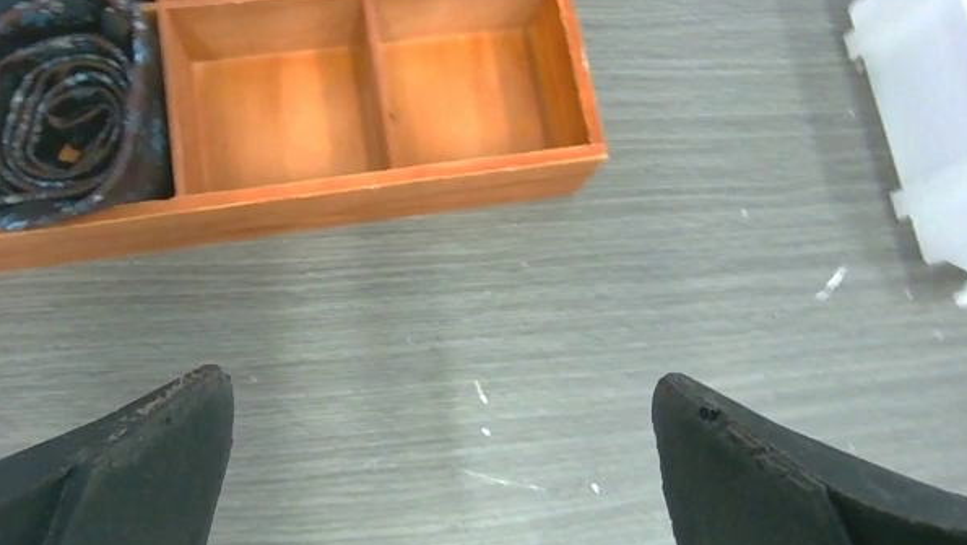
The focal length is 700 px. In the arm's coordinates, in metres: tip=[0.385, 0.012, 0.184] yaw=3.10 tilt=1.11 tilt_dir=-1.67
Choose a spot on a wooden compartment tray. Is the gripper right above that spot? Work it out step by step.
Wooden compartment tray: at (382, 93)
Where the gripper would land: (402, 424)
Error right in the picture: about -0.013 m
Error up in the picture: about 0.140 m
Picture right, in the arm's axes = (cos(yaw), sin(yaw)) = (cos(3.10), sin(3.10)) = (-0.999, 0.042)
Picture up, in the arm's axes = (-sin(yaw), cos(yaw)) = (-0.042, -0.999)
Move = error right * picture right + error up * picture up = -0.013 * (-0.999, 0.042) + 0.140 * (-0.042, -0.999) = (0.007, -0.140) m
Goal = tip + move = (0.385, 0.012) + (0.007, -0.140) = (0.392, -0.128) m
Length of the move = sqrt(0.007^2 + (-0.140)^2) = 0.140 m
Lined up (within 0.02 m)? 0.140 >= 0.02, so no
